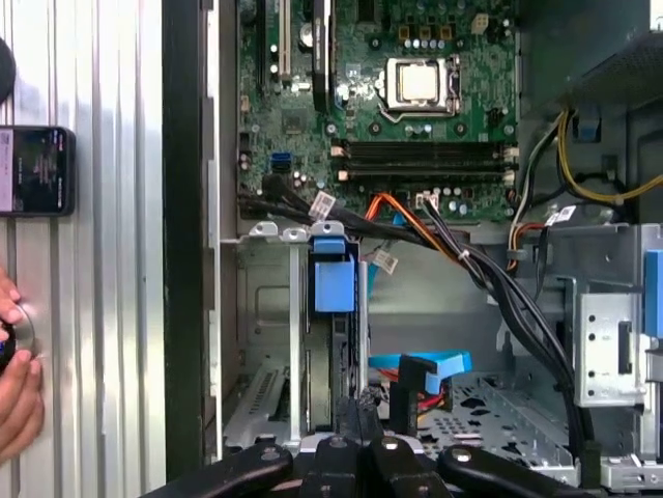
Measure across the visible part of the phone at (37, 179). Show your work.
Real size ≈ 7.9 cm
Edge pixels: (37, 127), (37, 216)
Size in pixels = 216 - 127 = 89 px
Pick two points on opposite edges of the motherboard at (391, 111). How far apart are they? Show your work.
Real size ≈ 24.4 cm
Edge pixels: (239, 111), (516, 111)
Size in pixels = 516 - 239 = 277 px
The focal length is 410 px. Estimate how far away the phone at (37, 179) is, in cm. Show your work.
Depth = focal length × real size / size in pixels = 410 × 7.9 / 89 = 36.4 cm
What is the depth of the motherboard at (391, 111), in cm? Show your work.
Depth = focal length × real size / size in pixels = 410 × 24.4 / 277 = 36.1 cm
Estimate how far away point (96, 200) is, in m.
0.374
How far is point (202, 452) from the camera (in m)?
0.206
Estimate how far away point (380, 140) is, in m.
0.359
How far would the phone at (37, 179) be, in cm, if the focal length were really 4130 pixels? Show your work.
Depth = focal length × real size / size in pixels = 4130 × 7.9 / 89 = 366.6 cm
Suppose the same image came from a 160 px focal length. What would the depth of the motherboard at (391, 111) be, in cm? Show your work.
Depth = focal length × real size / size in pixels = 160 × 24.4 / 277 = 14.1 cm
